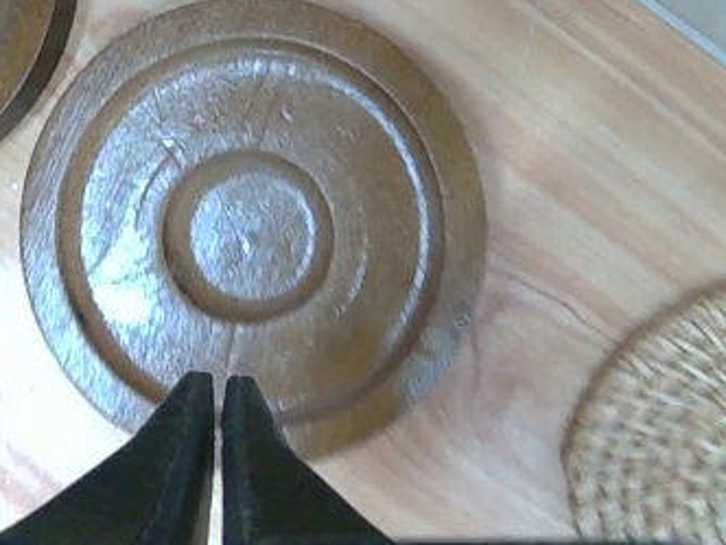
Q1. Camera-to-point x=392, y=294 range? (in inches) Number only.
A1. 7.7

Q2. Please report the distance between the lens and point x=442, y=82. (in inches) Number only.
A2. 7.9

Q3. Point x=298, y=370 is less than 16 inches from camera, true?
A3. Yes.

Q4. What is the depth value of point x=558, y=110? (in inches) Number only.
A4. 7.9

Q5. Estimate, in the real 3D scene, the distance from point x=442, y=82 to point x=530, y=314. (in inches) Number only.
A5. 2.3

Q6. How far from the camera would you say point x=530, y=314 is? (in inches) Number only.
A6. 8.1

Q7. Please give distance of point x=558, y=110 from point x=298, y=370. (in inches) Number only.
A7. 3.3

